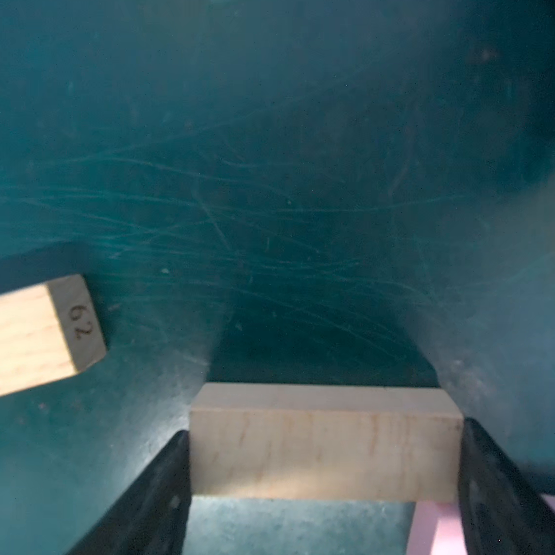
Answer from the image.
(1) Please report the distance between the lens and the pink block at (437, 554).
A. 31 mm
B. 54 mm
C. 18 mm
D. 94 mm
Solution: D
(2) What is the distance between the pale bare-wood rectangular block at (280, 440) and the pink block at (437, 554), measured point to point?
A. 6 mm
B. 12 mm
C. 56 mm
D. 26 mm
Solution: C
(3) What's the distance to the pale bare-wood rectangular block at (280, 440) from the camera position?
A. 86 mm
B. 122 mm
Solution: A
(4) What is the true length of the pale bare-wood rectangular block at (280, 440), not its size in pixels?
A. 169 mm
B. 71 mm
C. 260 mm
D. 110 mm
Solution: B
